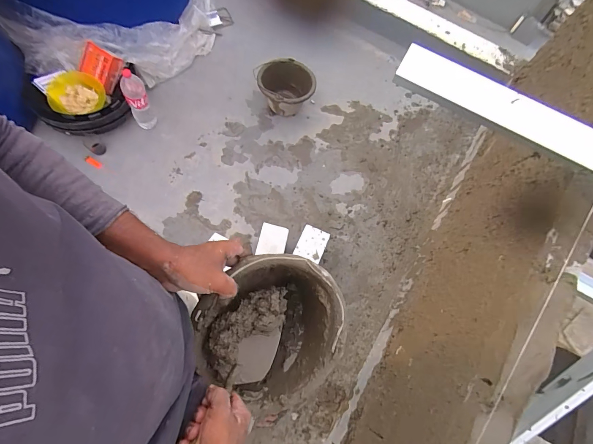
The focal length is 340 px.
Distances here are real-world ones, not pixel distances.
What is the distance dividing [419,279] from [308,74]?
0.994 meters

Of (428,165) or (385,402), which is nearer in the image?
(385,402)

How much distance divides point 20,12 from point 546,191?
1.996 metres

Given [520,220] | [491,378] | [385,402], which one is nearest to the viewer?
[491,378]

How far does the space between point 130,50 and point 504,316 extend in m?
1.714

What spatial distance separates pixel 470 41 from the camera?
62.53 inches

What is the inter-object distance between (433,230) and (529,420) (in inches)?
27.05

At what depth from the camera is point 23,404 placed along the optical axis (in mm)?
184

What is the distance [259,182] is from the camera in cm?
147.4

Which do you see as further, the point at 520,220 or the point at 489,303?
the point at 520,220

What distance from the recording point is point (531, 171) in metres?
0.937

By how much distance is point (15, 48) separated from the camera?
1.391 meters

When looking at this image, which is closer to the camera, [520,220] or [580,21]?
[520,220]

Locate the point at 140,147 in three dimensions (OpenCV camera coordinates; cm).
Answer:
(-67.0, -32.1, 144.3)

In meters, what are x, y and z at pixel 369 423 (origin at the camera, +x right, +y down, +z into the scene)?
(0.211, 0.584, 0.973)

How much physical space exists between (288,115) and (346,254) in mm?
708

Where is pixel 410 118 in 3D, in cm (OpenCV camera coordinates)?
(56.2, -51.2, 165.5)

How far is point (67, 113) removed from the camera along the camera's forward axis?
137.6 cm

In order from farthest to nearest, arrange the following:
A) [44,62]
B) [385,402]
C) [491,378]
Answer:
1. [44,62]
2. [385,402]
3. [491,378]

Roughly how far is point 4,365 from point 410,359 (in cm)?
97.8

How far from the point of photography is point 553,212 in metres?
0.748

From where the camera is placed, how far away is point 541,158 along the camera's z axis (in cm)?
93.6

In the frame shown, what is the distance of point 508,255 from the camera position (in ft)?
2.663
